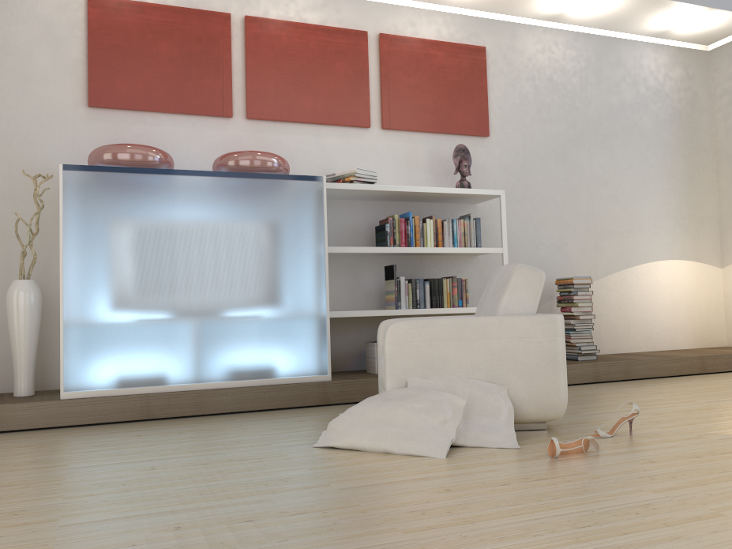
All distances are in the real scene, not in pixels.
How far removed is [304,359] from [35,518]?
8.30 ft

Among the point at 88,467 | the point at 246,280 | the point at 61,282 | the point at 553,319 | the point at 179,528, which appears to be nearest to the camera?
the point at 179,528

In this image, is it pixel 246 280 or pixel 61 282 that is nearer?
pixel 61 282

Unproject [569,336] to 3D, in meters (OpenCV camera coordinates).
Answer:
(1.70, 0.52, 5.84)

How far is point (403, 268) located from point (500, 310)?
2.21 meters

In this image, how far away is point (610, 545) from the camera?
1.80 meters

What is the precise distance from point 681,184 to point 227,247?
15.4 ft

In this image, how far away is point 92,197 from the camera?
14.0 feet

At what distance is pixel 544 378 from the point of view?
134 inches

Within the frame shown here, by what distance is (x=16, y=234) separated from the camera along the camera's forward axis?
4.43 meters

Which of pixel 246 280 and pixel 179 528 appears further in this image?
pixel 246 280

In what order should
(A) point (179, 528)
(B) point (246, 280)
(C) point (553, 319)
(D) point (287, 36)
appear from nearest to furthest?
1. (A) point (179, 528)
2. (C) point (553, 319)
3. (B) point (246, 280)
4. (D) point (287, 36)

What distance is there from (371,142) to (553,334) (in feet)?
9.13

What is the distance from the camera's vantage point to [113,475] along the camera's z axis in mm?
2817

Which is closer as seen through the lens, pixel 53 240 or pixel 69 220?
pixel 69 220

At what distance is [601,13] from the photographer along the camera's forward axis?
6273 millimetres

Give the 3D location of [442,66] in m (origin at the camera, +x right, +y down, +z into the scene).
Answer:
(0.65, -1.77, 5.93)

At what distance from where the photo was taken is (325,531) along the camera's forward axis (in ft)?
6.56

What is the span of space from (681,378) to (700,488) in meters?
3.64

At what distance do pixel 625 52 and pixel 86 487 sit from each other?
6171 mm

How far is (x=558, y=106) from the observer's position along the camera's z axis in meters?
6.39

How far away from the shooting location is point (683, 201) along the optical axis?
6.87 meters

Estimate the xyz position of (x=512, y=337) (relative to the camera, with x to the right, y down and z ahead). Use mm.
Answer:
(717, 308, 3410)
